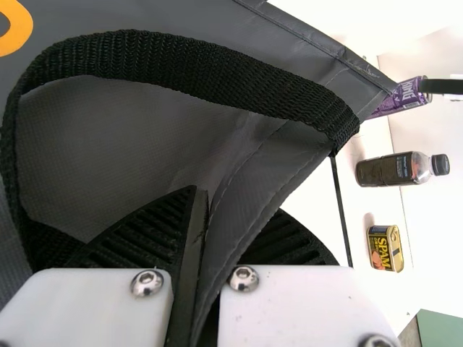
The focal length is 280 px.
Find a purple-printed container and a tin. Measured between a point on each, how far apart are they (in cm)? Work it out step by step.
Purple-printed container: pixel (406, 97), depth ≈ 53.8 cm
Tin: pixel (383, 238), depth ≈ 58.9 cm
Difference across the image ≈ 28.3 cm
Depth difference = 58.9 - 53.8 = 5.1 cm
Total distance = √(difference across the image² + depth difference²) = √(28.3² + 5.1²) = 28.8 cm
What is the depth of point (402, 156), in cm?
54.5
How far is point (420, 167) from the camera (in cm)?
52.2
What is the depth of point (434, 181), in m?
0.682
